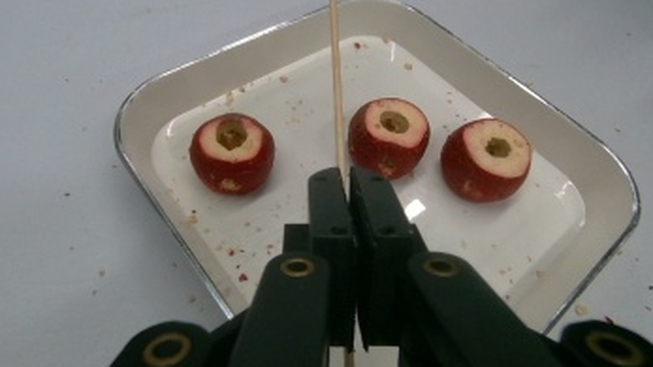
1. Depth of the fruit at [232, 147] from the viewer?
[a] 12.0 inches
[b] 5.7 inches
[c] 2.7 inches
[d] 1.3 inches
b
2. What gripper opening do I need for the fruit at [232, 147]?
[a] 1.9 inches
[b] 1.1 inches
b
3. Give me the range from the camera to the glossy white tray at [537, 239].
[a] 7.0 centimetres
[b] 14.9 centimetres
b
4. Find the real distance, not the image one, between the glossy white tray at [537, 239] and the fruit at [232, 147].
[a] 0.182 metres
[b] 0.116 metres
b
